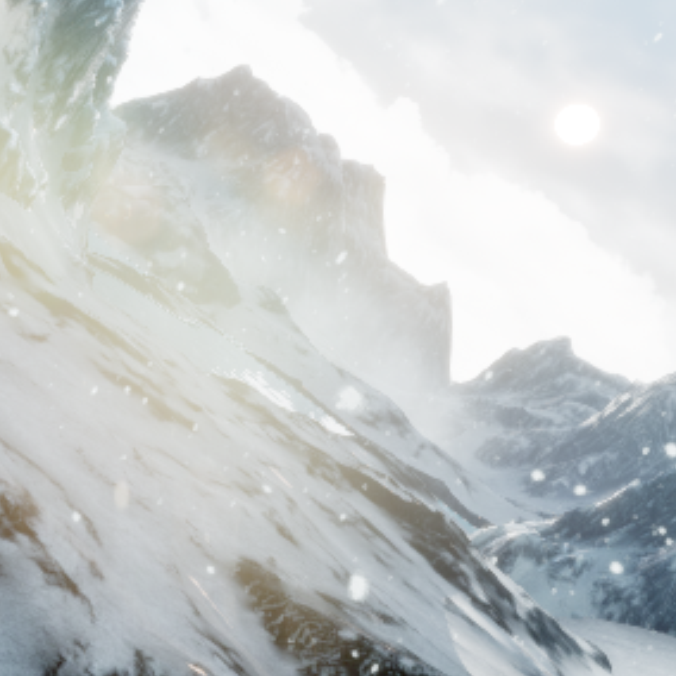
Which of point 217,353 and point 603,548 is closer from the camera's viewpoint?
point 603,548

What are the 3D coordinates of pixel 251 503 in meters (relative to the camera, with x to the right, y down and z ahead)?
(-1.68, 2.83, 14.38)

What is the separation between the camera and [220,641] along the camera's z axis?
29.9 ft

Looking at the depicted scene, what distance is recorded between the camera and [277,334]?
5741 centimetres

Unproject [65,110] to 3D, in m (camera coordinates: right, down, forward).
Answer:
(-10.18, -8.42, 26.20)

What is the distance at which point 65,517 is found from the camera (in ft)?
27.6

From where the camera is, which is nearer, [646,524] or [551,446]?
[646,524]

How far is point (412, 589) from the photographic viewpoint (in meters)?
18.1

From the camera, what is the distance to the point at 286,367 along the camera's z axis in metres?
54.6

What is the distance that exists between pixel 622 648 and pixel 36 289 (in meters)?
21.5

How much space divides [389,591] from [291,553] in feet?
13.6

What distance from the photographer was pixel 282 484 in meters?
18.3

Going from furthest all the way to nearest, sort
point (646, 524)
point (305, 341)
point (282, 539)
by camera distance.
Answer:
1. point (305, 341)
2. point (646, 524)
3. point (282, 539)

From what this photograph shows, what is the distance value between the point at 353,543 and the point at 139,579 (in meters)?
10.1

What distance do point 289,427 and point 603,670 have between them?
36.7 feet

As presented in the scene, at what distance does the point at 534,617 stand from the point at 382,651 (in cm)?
1437

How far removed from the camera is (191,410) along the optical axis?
1791cm

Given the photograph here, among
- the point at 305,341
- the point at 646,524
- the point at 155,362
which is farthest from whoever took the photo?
the point at 305,341

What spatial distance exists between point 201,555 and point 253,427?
10.7 meters

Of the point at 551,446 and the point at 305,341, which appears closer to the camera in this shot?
the point at 305,341

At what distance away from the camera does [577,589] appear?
30397 millimetres

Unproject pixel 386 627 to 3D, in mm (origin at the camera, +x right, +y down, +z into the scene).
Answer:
(557, 4035, 12340)

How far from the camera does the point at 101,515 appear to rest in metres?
9.52
